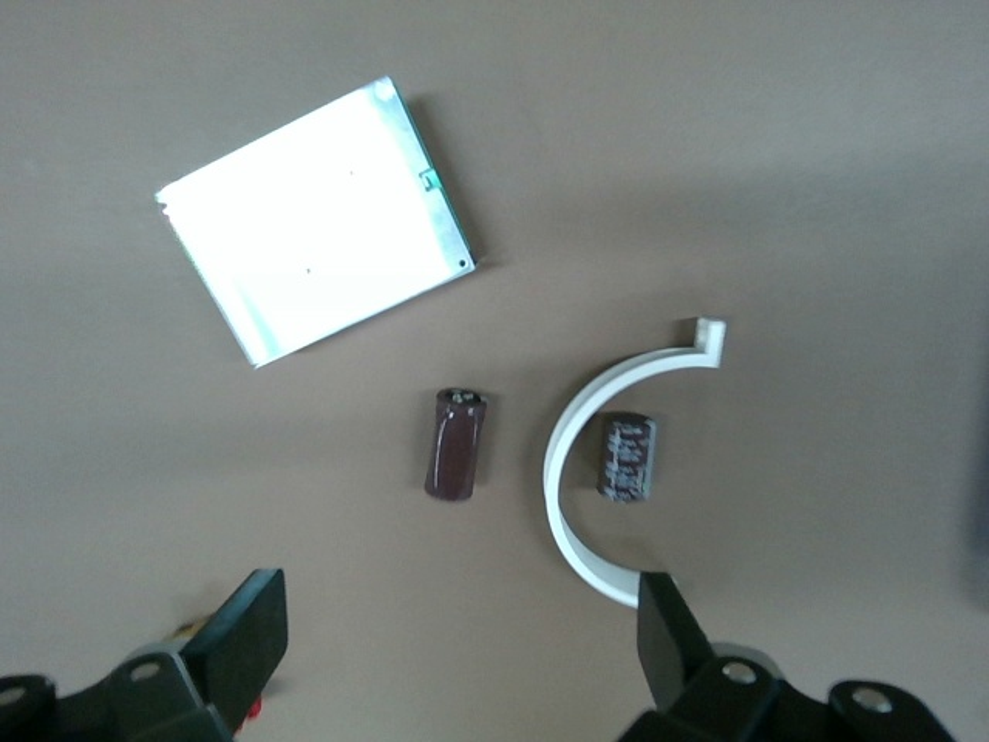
**On the screen, to get to the white curved plastic clip, which vertical direction does the dark brown cylindrical capacitor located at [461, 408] need to take?**
down

**is a 1.1 cm opening between the fingers wide enough for the dark brown cylindrical capacitor?**
No.

